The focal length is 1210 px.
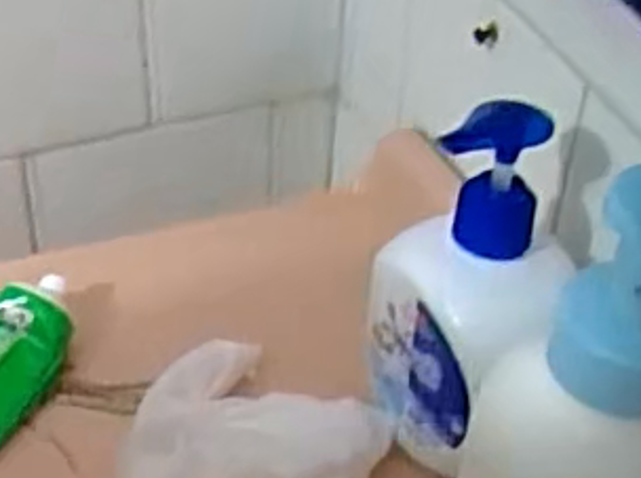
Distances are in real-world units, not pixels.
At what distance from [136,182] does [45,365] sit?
208 millimetres

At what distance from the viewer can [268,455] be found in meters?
0.500

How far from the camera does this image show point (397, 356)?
0.504 meters

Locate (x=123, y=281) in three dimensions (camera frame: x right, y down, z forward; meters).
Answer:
(-0.098, 0.021, 0.597)

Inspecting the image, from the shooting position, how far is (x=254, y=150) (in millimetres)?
730

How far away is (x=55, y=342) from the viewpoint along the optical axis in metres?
0.536

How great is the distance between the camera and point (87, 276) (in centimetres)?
59.5

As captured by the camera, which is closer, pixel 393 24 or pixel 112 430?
pixel 112 430

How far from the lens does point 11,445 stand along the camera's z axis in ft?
1.650

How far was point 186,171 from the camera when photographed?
724 millimetres

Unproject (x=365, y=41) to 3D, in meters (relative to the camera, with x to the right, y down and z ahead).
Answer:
(0.025, -0.109, 0.676)

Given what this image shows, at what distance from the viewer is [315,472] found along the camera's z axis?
19.74 inches

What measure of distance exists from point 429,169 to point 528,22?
0.370 ft

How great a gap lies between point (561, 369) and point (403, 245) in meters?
0.121

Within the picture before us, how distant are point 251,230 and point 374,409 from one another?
0.147 meters

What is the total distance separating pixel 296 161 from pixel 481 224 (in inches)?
11.14

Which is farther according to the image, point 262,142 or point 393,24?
point 262,142

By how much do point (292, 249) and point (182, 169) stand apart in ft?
0.459

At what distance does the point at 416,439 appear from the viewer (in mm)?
498

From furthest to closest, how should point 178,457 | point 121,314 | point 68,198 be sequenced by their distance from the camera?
point 68,198, point 121,314, point 178,457

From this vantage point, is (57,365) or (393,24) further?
(393,24)

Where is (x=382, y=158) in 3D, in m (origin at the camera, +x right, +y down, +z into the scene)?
(0.032, -0.041, 0.631)

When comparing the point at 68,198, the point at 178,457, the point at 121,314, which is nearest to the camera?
the point at 178,457
